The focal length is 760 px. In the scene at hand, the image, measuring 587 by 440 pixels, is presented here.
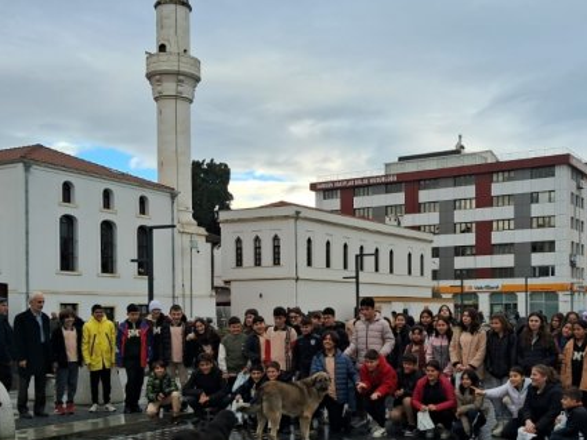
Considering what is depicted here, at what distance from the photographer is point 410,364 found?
435 inches

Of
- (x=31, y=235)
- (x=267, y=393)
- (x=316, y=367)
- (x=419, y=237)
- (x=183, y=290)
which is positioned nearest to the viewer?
(x=267, y=393)

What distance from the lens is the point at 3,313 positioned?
11662mm

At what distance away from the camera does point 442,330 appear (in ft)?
38.3

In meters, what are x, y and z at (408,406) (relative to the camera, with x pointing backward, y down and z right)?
(-10.76, 2.70, 1.66)

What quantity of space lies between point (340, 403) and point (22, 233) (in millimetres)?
28404

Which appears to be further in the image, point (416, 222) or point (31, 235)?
point (416, 222)

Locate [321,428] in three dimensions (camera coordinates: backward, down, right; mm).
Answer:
(-11474, 3193, 424)

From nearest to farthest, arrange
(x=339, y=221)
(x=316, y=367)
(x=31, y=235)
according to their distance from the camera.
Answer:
(x=316, y=367) → (x=31, y=235) → (x=339, y=221)

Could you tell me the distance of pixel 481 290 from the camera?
72.3 meters

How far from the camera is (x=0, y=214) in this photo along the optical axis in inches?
1459

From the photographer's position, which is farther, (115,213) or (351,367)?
(115,213)

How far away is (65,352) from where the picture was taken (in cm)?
1258

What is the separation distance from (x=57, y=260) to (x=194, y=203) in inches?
1340

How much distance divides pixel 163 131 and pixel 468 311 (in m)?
36.8

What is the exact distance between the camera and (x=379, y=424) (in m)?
11.1

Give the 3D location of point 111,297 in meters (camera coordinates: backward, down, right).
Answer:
(-40.50, 4.08, -9.53)

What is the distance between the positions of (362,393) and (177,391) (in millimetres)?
3085

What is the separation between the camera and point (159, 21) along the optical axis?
4594 cm

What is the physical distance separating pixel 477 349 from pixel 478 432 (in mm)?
1369

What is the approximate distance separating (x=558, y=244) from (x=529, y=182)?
255 inches

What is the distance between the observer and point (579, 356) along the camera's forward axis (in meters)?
9.96

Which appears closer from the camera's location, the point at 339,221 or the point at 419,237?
the point at 339,221
